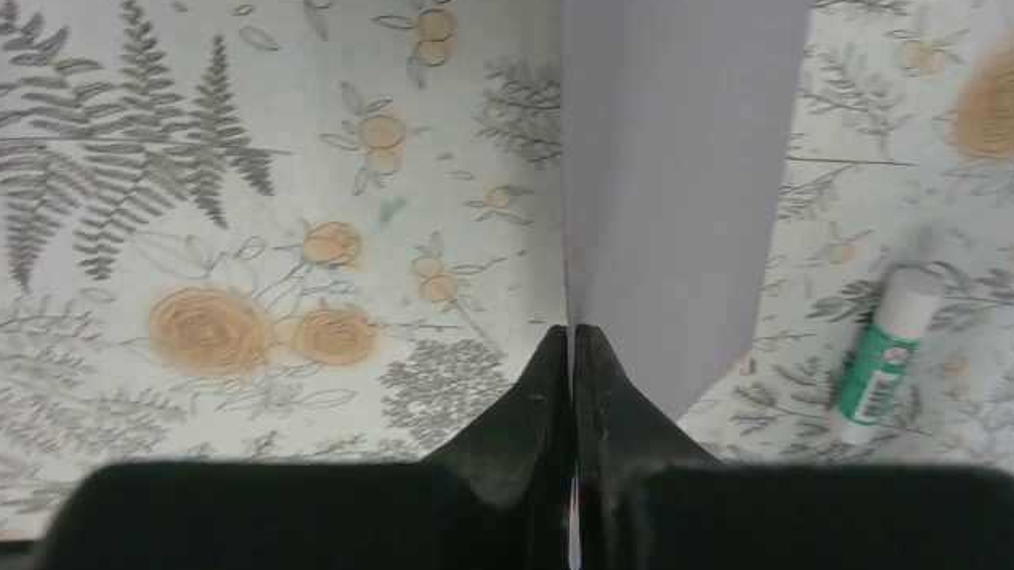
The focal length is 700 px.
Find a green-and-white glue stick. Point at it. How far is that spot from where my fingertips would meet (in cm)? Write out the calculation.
Where the fingertips would meet: pixel (575, 340), depth ≈ 14.9 cm
Green-and-white glue stick: pixel (915, 291), depth ≈ 26.5 cm
Ahead = object depth − fingertip depth = 26.5 − 14.9 = 11.6 cm
Right of the fingertips ≈ 12.9 cm
Down from the fingertips ≈ -0.4 cm
Straight-line distance = √(ahead² + right² + down²) = √(11.6² + 12.9² + (-0.4)²) = 17.4 cm
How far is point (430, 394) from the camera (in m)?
0.273
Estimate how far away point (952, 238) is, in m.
0.272
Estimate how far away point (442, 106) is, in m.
0.209
